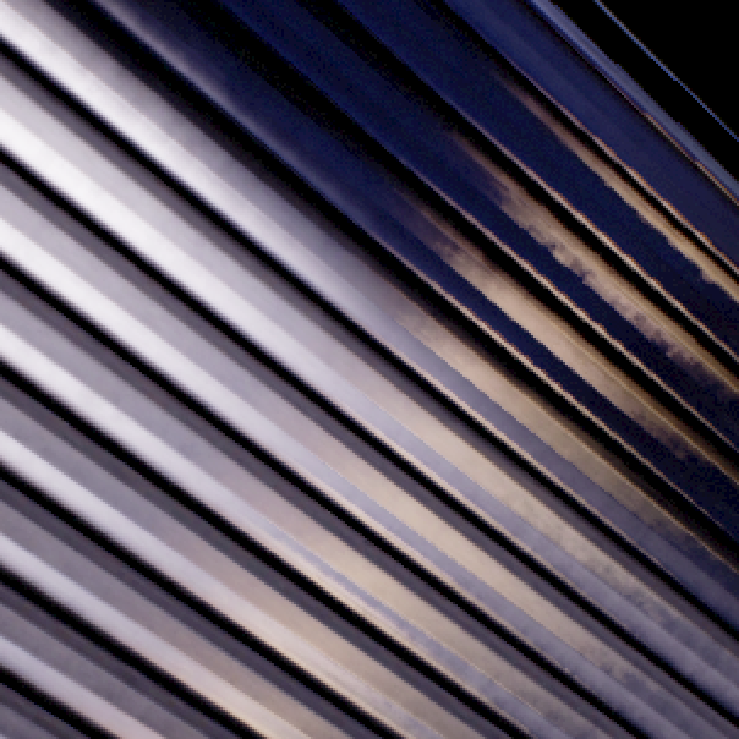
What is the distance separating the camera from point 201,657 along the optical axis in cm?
125

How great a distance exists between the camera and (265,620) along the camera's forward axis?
1.29 meters

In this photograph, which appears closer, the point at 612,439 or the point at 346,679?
the point at 346,679

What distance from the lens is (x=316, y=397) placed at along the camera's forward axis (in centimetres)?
136

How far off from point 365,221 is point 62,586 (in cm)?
81

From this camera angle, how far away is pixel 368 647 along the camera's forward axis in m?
1.34

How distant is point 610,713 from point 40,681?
106 centimetres

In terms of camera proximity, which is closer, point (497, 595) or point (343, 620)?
point (343, 620)

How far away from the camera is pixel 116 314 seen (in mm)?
1269

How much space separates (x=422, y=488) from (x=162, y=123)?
75 centimetres

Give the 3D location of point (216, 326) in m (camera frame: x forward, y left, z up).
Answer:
(1.32, 0.26, 0.07)

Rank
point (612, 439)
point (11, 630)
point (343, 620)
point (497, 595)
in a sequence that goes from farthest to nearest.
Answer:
point (612, 439) → point (497, 595) → point (343, 620) → point (11, 630)

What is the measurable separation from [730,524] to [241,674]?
994 millimetres

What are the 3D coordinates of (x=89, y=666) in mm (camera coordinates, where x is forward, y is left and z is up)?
(1183, 464, -490)

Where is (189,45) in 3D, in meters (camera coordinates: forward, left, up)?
(1.36, 0.30, 0.52)

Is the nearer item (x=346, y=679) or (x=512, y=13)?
(x=346, y=679)

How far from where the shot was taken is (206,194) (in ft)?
4.40

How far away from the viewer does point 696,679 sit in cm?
155

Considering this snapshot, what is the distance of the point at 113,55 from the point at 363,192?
460 millimetres

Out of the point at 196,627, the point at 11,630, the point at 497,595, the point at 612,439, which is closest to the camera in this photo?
the point at 11,630

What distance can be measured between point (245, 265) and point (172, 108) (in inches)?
10.8

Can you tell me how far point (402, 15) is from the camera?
1.49 m

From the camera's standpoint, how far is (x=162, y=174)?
132cm
